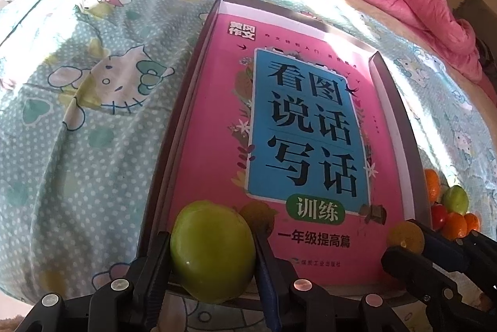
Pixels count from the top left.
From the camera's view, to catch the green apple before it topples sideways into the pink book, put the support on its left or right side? right
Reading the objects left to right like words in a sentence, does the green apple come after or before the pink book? before
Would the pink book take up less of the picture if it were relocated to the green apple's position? no
